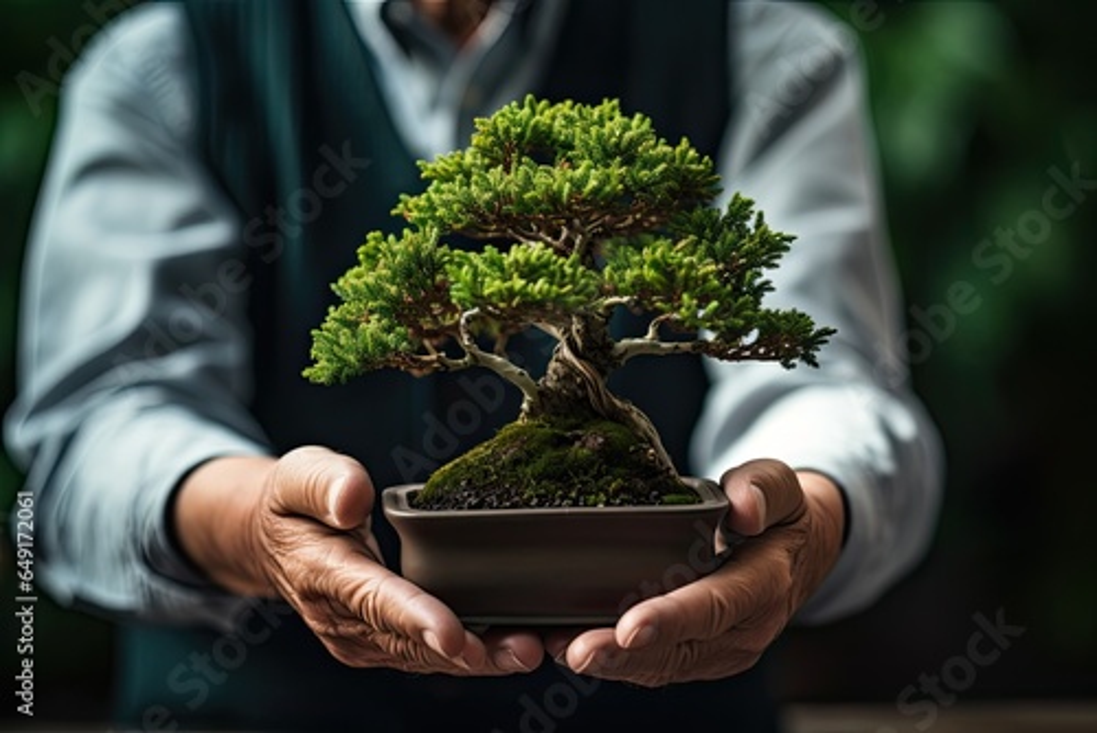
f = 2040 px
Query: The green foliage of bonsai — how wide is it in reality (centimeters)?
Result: about 21.0 centimetres
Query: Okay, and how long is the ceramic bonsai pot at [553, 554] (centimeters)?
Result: about 13.0 centimetres
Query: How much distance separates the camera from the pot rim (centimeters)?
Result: about 91.3 centimetres
